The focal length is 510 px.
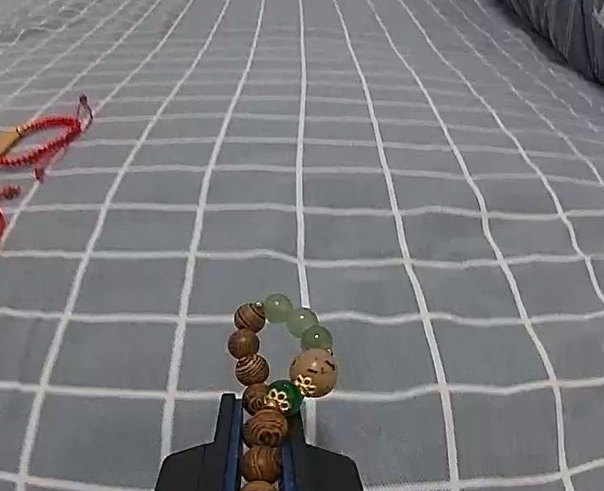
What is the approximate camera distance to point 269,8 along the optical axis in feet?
2.042

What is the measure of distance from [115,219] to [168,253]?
0.132 feet

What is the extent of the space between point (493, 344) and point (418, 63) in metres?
0.362

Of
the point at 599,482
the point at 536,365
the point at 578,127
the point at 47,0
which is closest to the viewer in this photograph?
the point at 599,482

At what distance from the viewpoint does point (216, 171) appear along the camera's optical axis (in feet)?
0.939

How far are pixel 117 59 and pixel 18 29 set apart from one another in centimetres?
24.3

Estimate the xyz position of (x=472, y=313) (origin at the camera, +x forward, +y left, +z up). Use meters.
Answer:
(0.214, -0.074, -0.028)

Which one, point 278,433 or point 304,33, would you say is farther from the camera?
point 304,33

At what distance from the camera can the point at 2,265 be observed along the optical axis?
0.214 m

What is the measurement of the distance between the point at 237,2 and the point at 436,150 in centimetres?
46.3

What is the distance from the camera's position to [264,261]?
0.231 metres

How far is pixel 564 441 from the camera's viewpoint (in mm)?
168

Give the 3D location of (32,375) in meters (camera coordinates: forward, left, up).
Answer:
(0.172, 0.102, -0.049)

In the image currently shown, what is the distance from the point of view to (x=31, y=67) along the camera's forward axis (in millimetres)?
446

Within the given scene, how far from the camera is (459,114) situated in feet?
1.228

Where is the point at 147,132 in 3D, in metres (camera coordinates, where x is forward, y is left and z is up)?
(0.322, 0.100, 0.075)

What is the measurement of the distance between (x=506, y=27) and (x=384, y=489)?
70.7 centimetres

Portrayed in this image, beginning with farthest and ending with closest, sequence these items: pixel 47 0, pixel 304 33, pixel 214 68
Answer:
pixel 47 0 > pixel 304 33 > pixel 214 68

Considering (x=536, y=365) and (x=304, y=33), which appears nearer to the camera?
(x=536, y=365)

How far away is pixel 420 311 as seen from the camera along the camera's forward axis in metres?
0.213

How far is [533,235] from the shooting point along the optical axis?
0.255 m

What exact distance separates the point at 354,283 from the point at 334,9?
1.737 ft

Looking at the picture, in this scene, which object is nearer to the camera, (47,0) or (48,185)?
(48,185)
